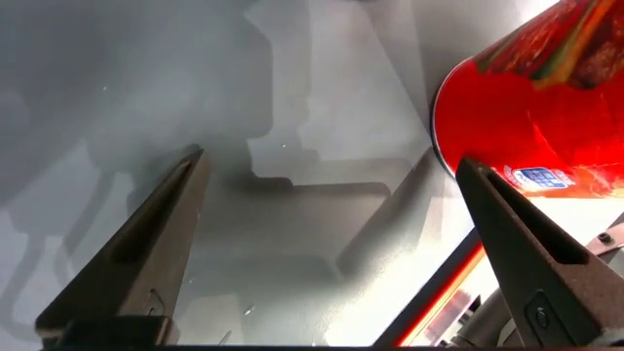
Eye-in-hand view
Less than 0.08 meters from the camera: is that where the grey shelf at <146, 79> is? Answer yes or no. No
i need the depth for the spot at pixel <495, 100>
I need it in m. Roughly 0.108 meters.
depth from camera for the red chip can at <531, 107>
I need it in m. That's 0.094 meters.
Please report the distance between the lens and the spot at pixel <458, 176>. I need it in m. Looks like 0.124 meters.
The spot at pixel <410, 121> — depth? I need it in m. Maybe 0.138 meters.
the depth at the spot at pixel <56, 226>? I need it in m. The spot at pixel <56, 226> sits about 0.108 meters away.
Camera distance of the spot at pixel <84, 299>? I need it in m. Roughly 0.067 meters.
Camera distance of the spot at pixel <214, 229>? I need it in m. 0.119 meters or so.
